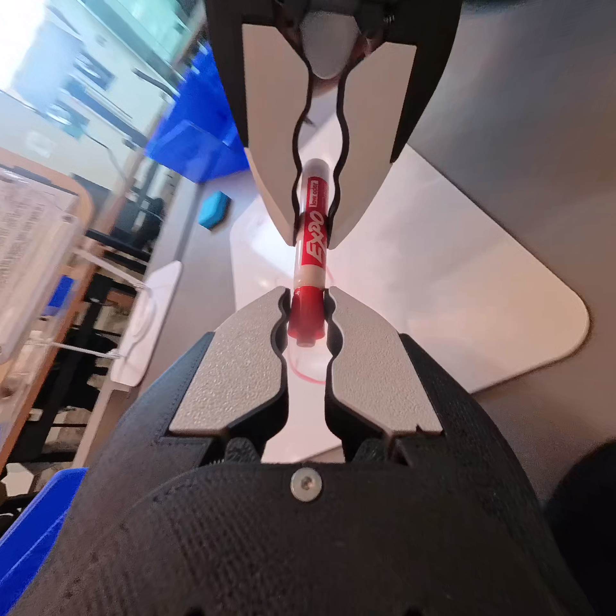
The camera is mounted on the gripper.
The additional distance from the camera to the spot at pixel (x=88, y=60), beyond the spot at pixel (x=396, y=131), is 3.89 m.
The photo places the spot at pixel (x=26, y=602) at a depth of 0.04 m.
The distance from the camera to the spot at pixel (x=324, y=338) is 0.20 m.
The actual distance between the spot at pixel (x=396, y=131) and the spot at pixel (x=324, y=338) is close to 0.14 m.
The front-to-back separation from the spot at pixel (x=280, y=145) back to the spot at pixel (x=26, y=117) is 3.27 m.
From where the picture was taken, the spot at pixel (x=332, y=448) is about 0.17 m away.
The spot at pixel (x=332, y=448) and the spot at pixel (x=26, y=117) sit about 5.55 m from each other.
